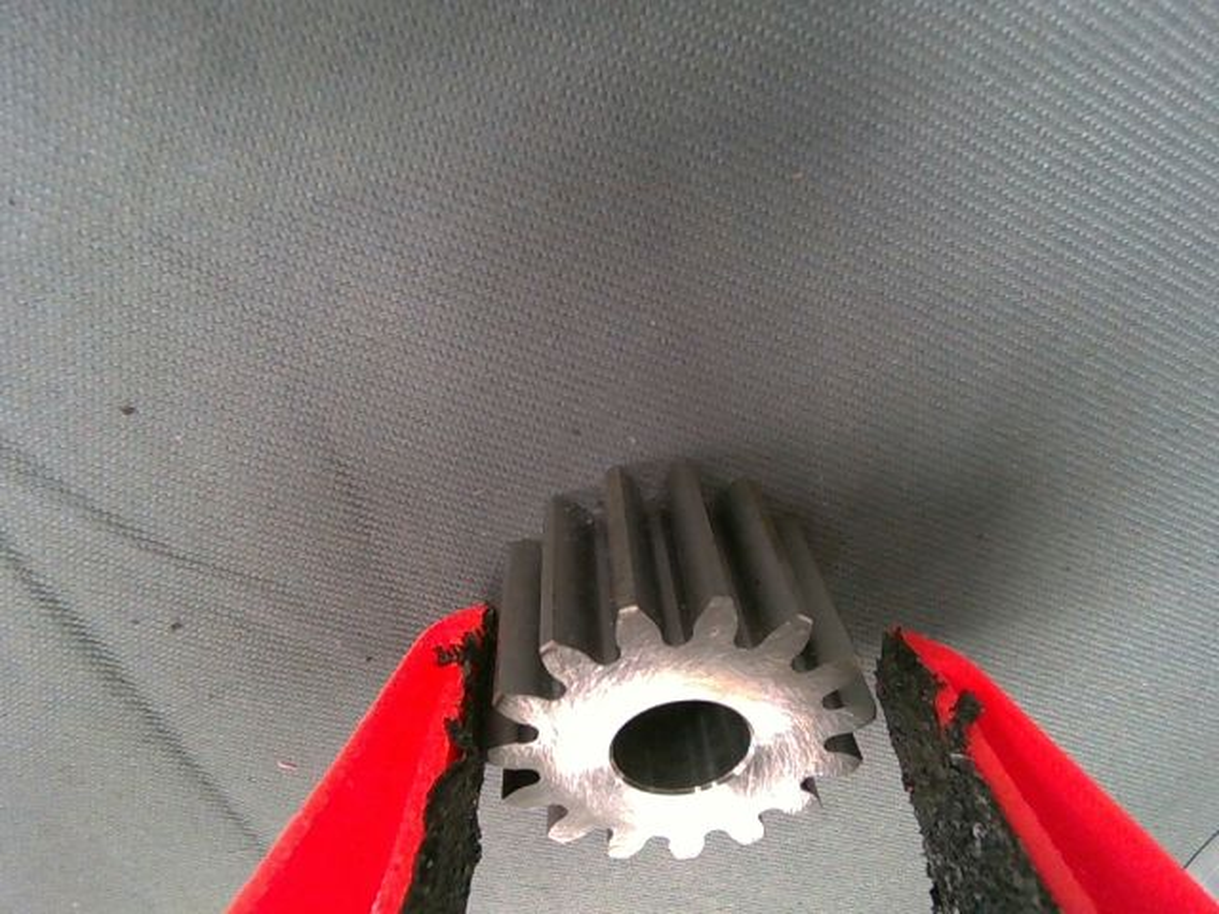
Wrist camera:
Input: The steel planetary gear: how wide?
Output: 39 millimetres
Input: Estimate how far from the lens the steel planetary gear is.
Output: 77 millimetres
